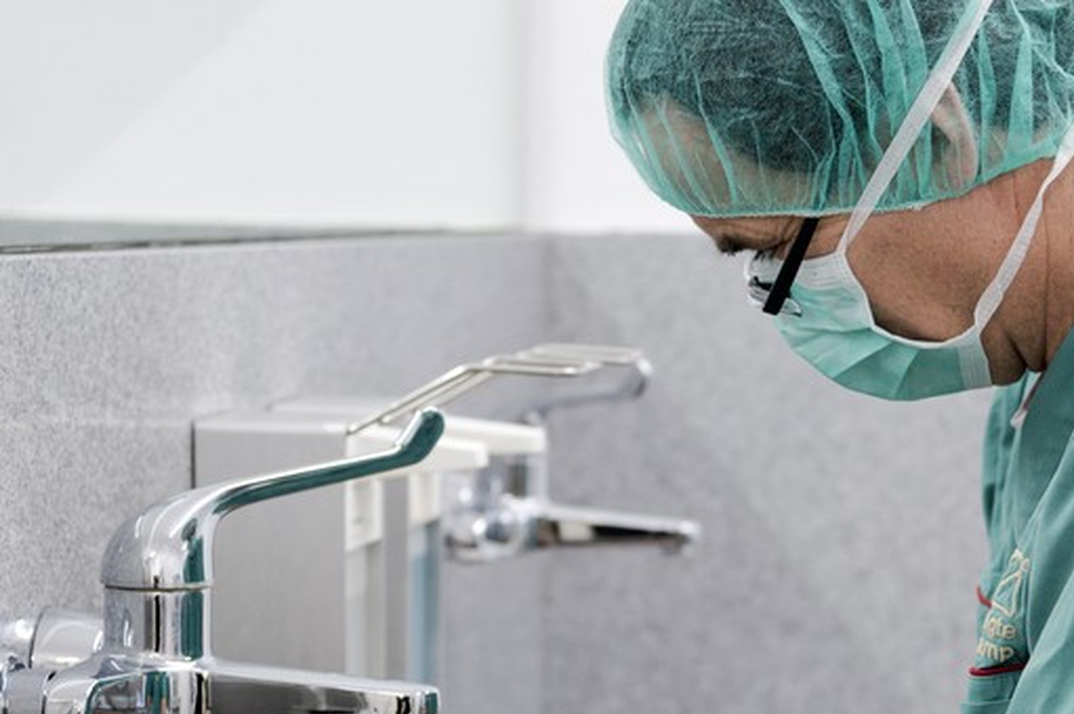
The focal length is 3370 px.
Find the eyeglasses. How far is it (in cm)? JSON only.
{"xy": [780, 276], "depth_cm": 165.4}
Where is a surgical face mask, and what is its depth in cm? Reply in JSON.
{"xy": [858, 337], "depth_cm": 168.2}
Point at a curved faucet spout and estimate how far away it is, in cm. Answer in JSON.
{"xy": [200, 702], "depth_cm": 157.0}
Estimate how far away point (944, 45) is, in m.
1.576
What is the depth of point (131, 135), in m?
1.958
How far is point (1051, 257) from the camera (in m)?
1.625
